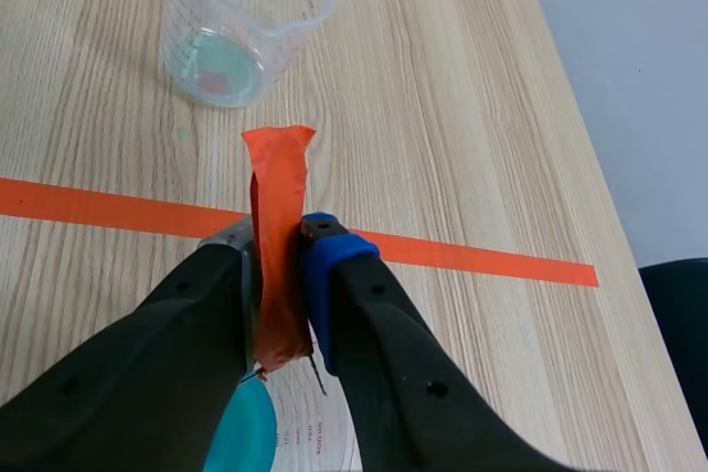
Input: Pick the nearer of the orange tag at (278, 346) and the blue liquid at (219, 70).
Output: The orange tag is closer to the camera.
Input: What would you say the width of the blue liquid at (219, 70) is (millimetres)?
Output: 53 millimetres
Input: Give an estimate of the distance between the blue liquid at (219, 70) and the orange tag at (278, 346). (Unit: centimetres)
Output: My estimate is 20.8 centimetres.
